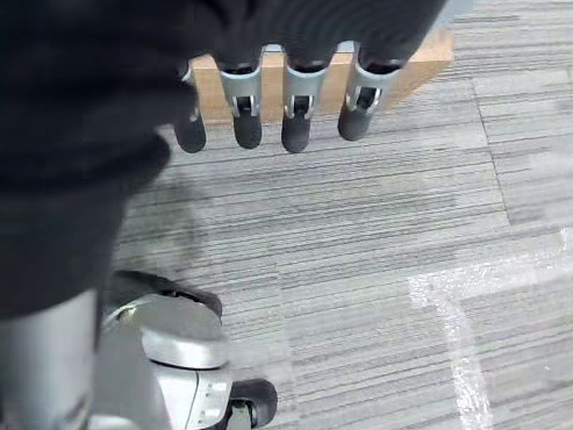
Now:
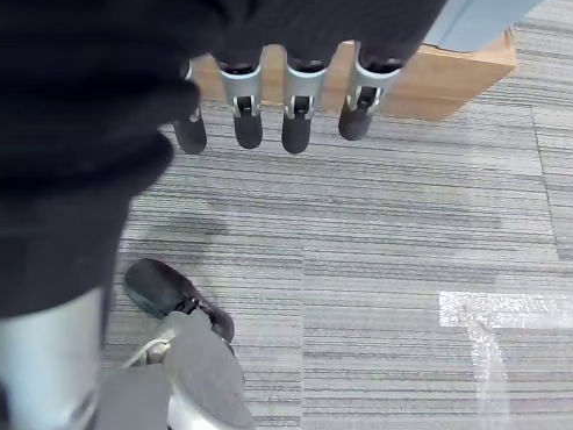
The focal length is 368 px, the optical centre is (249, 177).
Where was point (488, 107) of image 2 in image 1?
[432, 86]
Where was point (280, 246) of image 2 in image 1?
[254, 267]
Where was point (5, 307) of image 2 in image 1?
on the gripper
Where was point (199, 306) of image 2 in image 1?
hidden
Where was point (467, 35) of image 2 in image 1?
hidden
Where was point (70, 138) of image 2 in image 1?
on the gripper
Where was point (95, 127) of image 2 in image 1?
on the gripper
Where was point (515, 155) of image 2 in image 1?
[461, 130]
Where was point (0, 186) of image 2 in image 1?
on the gripper
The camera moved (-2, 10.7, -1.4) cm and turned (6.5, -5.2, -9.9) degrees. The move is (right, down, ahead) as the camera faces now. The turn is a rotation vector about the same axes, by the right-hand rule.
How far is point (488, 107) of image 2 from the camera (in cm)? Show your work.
Same point in image 1: (432, 86)
Lens distortion: small
Corrected for the turn = (432, 86) rotated by (-6.5, 5.2, 9.9) degrees = (482, 162)
Disparity in y = 162 − 107 = 55 px
Pixels from centre = 162 − 177 = -15 px
Depth = (focal length × move down − pixels from centre × move ahead) / disparity = (368 × 10.7 − (-15) × (-1.4)) / 55 = (3937.6 − 21) / 55 = 3916.6 / 55 = 71.2 cm
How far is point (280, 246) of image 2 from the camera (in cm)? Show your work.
Same point in image 1: (254, 267)
Lens distortion: small
Corrected for the turn = (254, 267) rotated by (-6.5, 5.2, 9.9) degrees = (268, 315)
Disparity in y = 315 − 246 = 69 px
Pixels from centre = 315 − 177 = 138 px
Depth = (focal length × move down − pixels from centre × move ahead) / disparity = (368 × 10.7 − 138 × (-1.4)) / 69 = (3937.6 − (-193.2)) / 69 = 4130.8 / 69 = 59.9 cm
